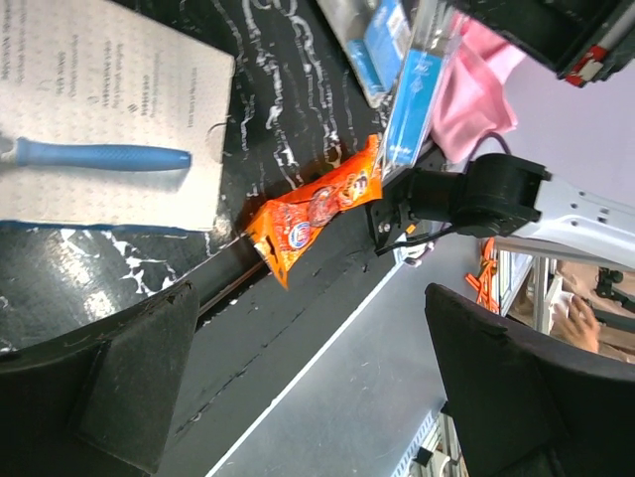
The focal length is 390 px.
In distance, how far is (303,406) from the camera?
16.09 inches

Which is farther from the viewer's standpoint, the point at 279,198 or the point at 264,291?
the point at 264,291

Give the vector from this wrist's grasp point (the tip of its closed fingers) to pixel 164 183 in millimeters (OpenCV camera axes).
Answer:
(-88, -53, 75)

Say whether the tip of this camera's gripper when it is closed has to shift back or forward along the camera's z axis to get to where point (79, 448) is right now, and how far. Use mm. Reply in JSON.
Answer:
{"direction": "back", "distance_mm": 75}

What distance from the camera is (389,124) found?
237 mm

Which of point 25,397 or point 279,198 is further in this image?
point 279,198

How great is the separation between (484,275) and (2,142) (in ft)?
2.573

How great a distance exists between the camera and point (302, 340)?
1.278 feet

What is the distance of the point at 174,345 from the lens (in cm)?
12.2

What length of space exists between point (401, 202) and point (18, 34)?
1.280 feet

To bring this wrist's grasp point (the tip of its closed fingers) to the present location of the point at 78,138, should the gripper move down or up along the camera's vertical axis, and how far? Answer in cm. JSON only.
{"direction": "up", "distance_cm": 7.0}

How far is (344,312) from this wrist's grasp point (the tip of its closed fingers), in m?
0.298

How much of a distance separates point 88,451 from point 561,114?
2.444 ft

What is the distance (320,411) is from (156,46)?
0.384m

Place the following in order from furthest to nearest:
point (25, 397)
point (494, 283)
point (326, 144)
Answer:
point (494, 283), point (326, 144), point (25, 397)

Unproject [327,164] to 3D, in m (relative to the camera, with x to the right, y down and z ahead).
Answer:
(0.009, -0.077, 0.384)

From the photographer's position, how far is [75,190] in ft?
0.623

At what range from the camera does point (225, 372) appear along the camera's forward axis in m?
0.321

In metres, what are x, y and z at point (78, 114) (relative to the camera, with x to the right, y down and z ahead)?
(-0.116, -0.061, 0.185)

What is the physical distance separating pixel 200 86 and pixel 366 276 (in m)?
0.297

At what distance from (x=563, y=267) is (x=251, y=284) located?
1301 millimetres

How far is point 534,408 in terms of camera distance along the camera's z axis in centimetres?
7.6

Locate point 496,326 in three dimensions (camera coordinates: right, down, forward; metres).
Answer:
(0.046, 0.022, 0.099)

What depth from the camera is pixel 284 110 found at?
1.082 feet

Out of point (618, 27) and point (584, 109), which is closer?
point (618, 27)

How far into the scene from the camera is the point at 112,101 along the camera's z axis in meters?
0.195

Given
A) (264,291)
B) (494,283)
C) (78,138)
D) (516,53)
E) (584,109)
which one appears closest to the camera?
(78,138)
